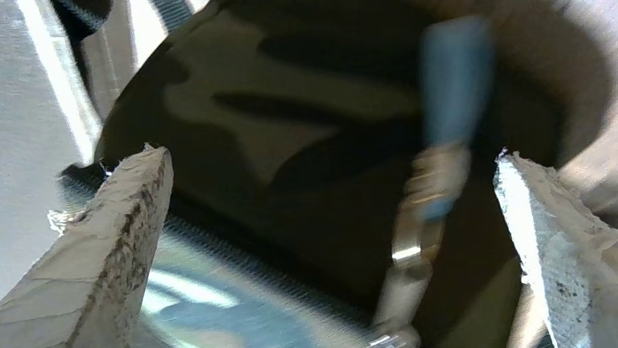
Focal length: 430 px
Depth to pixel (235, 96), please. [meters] 0.171 m
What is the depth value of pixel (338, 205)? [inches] 6.2 in
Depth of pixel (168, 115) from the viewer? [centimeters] 16.1 cm
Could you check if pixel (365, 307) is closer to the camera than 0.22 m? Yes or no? yes
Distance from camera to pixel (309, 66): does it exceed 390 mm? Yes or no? no
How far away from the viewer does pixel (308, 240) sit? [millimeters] 144 mm
